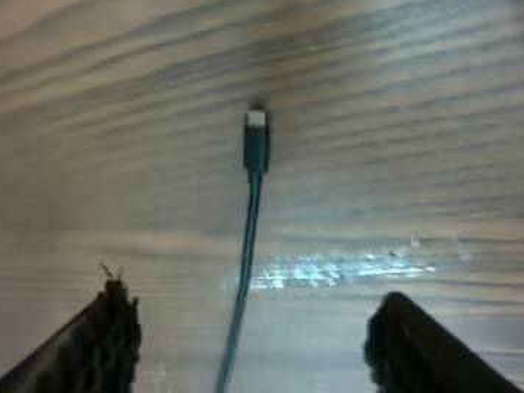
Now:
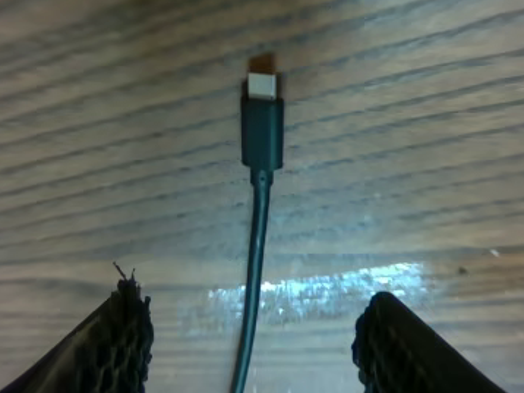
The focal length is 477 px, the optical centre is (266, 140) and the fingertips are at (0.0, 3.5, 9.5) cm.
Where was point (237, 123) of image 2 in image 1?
[241, 142]
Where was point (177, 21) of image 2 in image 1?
[205, 77]
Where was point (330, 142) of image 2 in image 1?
[300, 158]
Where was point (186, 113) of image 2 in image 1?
[208, 134]
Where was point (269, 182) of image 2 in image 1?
[260, 183]
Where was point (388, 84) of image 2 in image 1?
[336, 121]
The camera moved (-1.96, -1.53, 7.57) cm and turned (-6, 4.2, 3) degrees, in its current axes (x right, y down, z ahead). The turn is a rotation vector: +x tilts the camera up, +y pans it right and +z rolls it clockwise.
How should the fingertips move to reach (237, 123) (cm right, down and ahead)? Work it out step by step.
Match in image 1: (241, 142)
Lens distortion: small
Corrected for the turn = (241, 142) rotated by (6, -4.2, -3) degrees = (204, 94)
Shift in x = 204 − 237 = -33 px
Pixels from centre = 204 − 266 = -62 px
Depth = (focal length × move right − pixels from centre × move ahead) ÷ shift = (477 × (-1.96) − (-62) × 7.57) ÷ (-33) = (-934.92 − (-469.34)) ÷ (-33) = -465.58 ÷ (-33) = 14.1 cm
Right of the camera = (x − centre x) × depth ÷ focal length = (237 − 266) × 14.1 ÷ 477 = -0.9 cm
Down from the camera = (y − centre y) × depth ÷ focal length = (123 − 140) × 14.1 ÷ 477 = -0.5 cm
From the fingertips = (right, down, depth) − fingertips = (-0.9, -0.5, 14.1) − (0.0, 3.5, 9.5) = (-0.9, -4.0, 4.6) cm
Between the fingers? no
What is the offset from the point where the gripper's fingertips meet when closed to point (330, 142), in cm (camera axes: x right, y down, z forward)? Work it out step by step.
Match in image 1: (300, 158)
Lens distortion: small
Corrected for the turn = (300, 158) rotated by (6, -4.2, -3) degrees = (265, 107)
Shift in x = 265 − 330 = -65 px
Pixels from centre = 265 − 266 = -1 px
Depth = (focal length × move right − pixels from centre × move ahead) ÷ shift = (477 × (-1.96) − (-1) × 7.57) ÷ (-65) = (-934.92 − (-7.57)) ÷ (-65) = -927.35 ÷ (-65) = 14.3 cm
Right of the camera = (x − centre x) × depth ÷ focal length = (330 − 266) × 14.3 ÷ 477 = 1.9 cm
Down from the camera = (y − centre y) × depth ÷ focal length = (142 − 140) × 14.3 ÷ 477 = 0.1 cm
From the fingertips = (right, down, depth) − fingertips = (1.9, 0.1, 14.3) − (0.0, 3.5, 9.5) = (1.9, -3.4, 4.8) cm
Between the fingers? no
